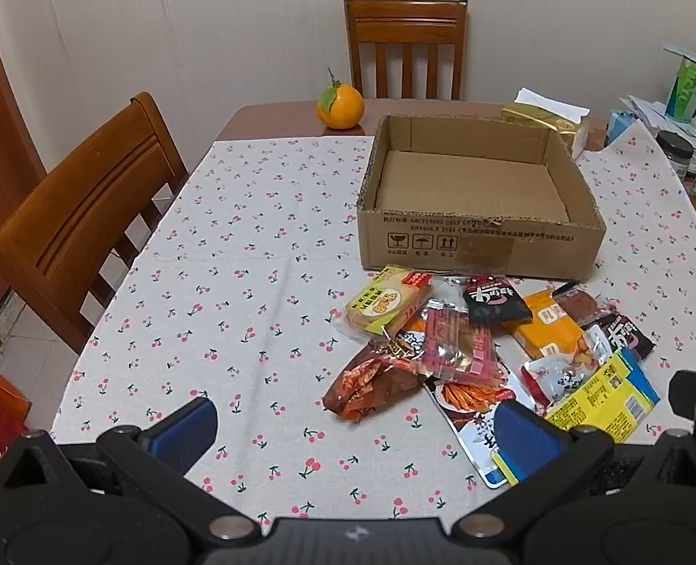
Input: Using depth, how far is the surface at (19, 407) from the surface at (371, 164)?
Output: 150.2cm
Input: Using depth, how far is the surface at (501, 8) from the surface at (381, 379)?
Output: 133.3cm
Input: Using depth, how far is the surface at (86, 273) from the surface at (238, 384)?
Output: 30.6cm
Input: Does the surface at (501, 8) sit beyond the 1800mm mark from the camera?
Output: no
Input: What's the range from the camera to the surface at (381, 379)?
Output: 33.8cm
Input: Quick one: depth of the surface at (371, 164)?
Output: 46.6cm
